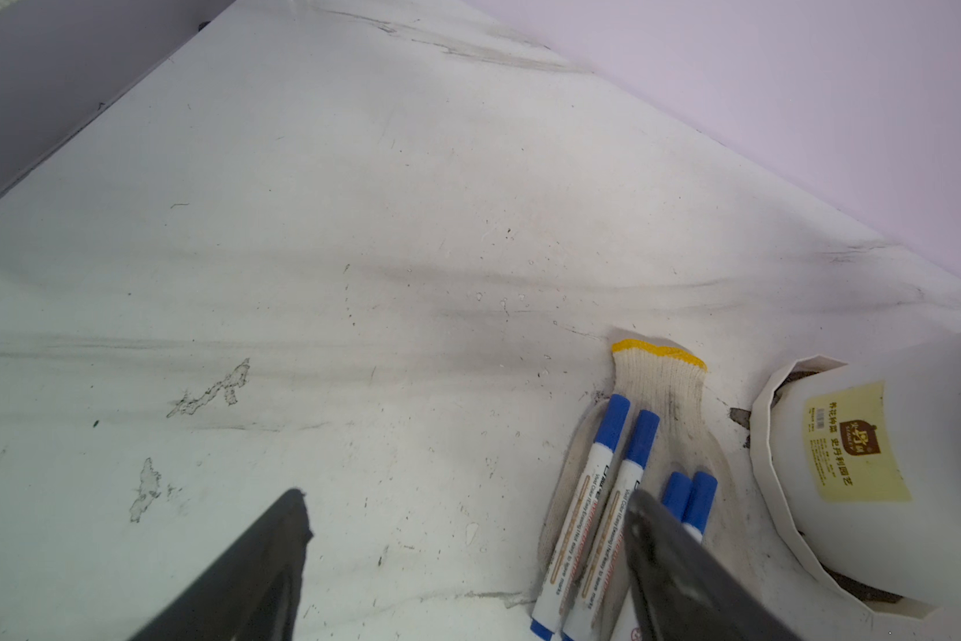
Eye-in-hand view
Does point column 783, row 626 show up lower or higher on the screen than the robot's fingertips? Point column 783, row 626 is lower in the picture.
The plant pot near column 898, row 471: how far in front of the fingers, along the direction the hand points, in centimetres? 8.0 centimetres from the fingertips.
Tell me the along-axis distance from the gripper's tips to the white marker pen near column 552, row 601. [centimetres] Around 5.9 centimetres to go.
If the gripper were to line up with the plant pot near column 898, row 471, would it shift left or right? From what I can see, right.
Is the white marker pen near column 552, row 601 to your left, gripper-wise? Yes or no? no
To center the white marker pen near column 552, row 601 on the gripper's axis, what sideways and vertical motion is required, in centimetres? The gripper should go 4.7 centimetres to the right and 15.1 centimetres down.
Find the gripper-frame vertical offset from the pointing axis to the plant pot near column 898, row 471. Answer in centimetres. The TCP, moving up or down in the gripper frame to center on the plant pot near column 898, row 471, needs to go 8.4 centimetres down.
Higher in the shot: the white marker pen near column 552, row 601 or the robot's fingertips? In the shot, the robot's fingertips appear higher than the white marker pen near column 552, row 601.
